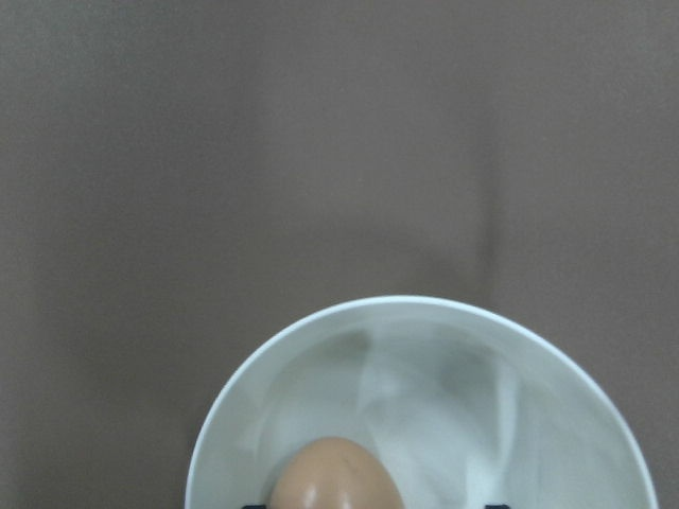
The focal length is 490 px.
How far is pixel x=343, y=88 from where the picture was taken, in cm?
17.8 centimeters
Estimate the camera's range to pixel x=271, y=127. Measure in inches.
7.1 inches
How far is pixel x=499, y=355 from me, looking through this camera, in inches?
6.3 inches
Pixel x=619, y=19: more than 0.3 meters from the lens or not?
no
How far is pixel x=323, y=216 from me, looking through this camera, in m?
0.178 meters
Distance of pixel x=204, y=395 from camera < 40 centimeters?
yes
